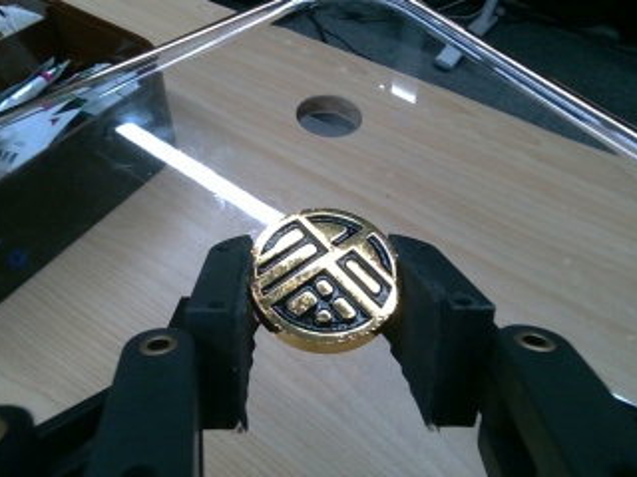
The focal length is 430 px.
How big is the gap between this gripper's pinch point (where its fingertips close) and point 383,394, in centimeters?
12.2

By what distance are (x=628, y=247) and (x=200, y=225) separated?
0.262m

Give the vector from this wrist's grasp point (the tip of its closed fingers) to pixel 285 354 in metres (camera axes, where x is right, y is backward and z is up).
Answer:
(-0.016, -0.102, -0.051)

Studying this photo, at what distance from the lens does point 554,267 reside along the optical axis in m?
0.265

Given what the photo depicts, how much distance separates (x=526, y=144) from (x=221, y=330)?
0.321 m

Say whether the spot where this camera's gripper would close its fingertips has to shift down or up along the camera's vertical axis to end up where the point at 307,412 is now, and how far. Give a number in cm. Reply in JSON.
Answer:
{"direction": "down", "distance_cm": 7.4}

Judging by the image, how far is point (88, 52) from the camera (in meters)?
0.294

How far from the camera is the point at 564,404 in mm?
57

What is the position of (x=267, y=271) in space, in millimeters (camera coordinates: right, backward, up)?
(-11, -92, -7)

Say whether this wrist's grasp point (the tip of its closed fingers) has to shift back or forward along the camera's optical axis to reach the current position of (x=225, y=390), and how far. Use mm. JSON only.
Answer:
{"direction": "back", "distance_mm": 41}

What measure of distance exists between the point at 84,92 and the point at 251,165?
0.109m

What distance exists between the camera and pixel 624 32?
1797mm

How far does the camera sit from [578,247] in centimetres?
27.6

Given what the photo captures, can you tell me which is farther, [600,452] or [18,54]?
[18,54]

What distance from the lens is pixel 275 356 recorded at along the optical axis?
0.701ft

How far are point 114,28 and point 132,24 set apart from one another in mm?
138

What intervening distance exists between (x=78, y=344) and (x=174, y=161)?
0.440 feet

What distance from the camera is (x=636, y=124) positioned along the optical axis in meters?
1.467

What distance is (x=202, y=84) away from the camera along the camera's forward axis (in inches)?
13.32

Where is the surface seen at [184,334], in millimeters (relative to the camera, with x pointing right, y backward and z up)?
(-22, -68, -16)

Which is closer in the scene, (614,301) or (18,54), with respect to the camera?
(614,301)

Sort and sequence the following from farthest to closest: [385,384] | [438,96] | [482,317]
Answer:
[438,96] → [385,384] → [482,317]

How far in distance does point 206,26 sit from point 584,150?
32.4 centimetres

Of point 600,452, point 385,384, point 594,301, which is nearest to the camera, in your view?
point 600,452

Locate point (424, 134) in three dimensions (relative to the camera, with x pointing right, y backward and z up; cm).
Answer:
(7.7, -32.6, 7.7)

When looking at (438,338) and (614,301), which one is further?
(614,301)

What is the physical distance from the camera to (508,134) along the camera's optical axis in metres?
0.336
